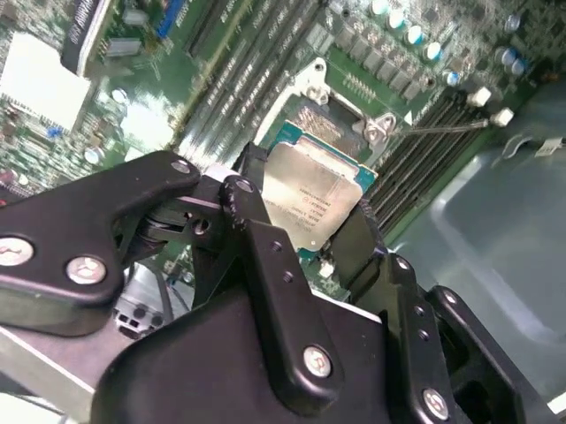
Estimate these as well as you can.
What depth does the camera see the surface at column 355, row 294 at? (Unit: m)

0.126 metres

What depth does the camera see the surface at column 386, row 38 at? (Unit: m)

0.206 metres

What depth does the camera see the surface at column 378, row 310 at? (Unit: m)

0.104 metres

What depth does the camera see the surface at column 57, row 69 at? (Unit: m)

0.207 metres

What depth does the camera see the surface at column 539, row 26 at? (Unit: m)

0.203 metres

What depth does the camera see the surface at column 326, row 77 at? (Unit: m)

0.216 metres

